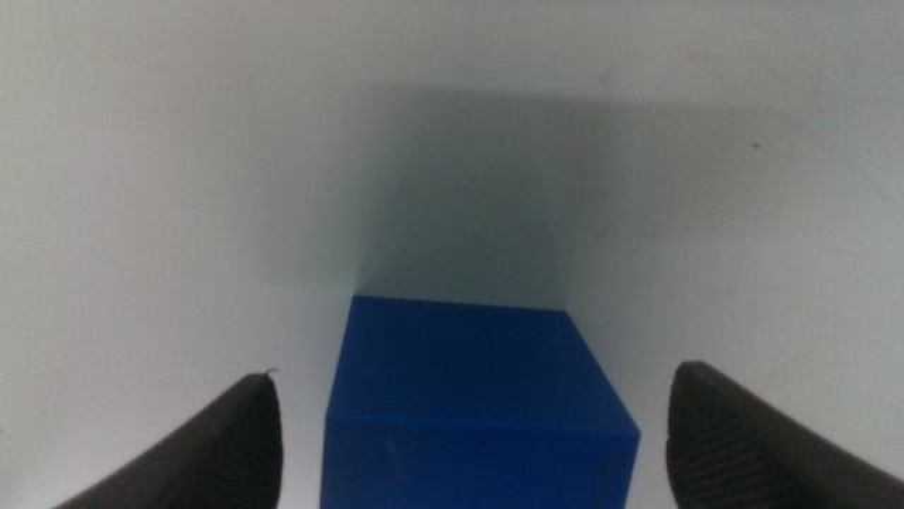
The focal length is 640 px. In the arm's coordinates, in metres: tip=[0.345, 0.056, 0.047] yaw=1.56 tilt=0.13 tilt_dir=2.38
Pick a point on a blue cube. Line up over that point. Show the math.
Blue cube: pixel (478, 419)
Spot straight below the gripper: (479, 411)
Gap right in the image ≈ -0.002 m
Gap up in the image ≈ 0.004 m
Image right, in the arm's axes = (cos(yaw), sin(yaw)) = (cos(1.56), sin(1.56)) = (0.011, 1.000)
Image up, in the arm's axes = (-sin(yaw), cos(yaw)) = (-1.000, 0.011)
Move = gap right × image right + gap up × image up = -0.002 × (0.011, 1.000) + 0.004 × (-1.000, 0.011) = (-0.004, -0.002) m
Target = tip + move = (0.345, 0.056) + (-0.004, -0.002) = (0.341, 0.054) m
Distance to move = √((-0.004)² + (-0.002)²) = 0.004 m
Lined up before moving (within 0.02 m)? 0.004 < 0.02, so yes
